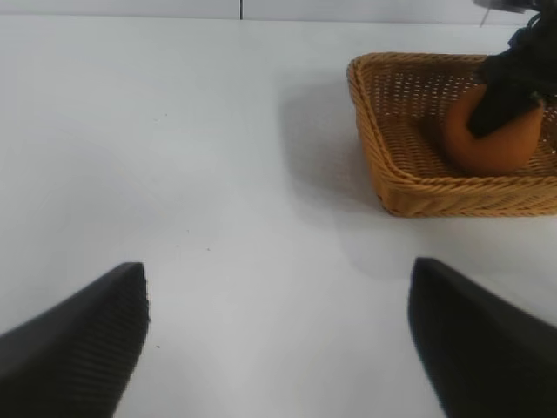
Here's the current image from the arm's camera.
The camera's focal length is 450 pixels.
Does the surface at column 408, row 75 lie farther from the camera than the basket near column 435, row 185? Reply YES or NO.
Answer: YES
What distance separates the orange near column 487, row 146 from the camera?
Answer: 44.8 cm
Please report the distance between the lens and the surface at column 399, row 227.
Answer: 43.9 cm
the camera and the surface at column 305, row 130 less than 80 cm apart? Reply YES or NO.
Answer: YES
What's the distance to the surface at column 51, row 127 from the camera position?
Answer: 48.1 cm
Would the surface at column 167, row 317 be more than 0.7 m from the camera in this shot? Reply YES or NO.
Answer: NO
